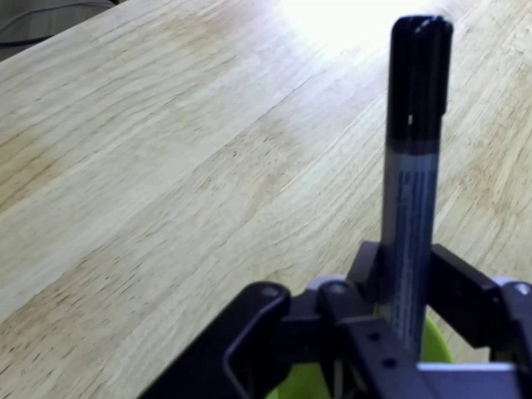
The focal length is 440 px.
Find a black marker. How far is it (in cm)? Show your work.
Location: (410, 193)
Edge pixels: (383, 185), (436, 189)
Apparent size = sqrt((436 - 383)^2 + (189 - 185)^2) = 53 px
Real size ≈ 1.8 cm
Depth = focal length * real size / apparent size = 440 * 1.8 / 53 = 14.9 cm
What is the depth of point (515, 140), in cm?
41.7
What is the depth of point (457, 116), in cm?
40.5
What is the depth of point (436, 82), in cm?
13.5
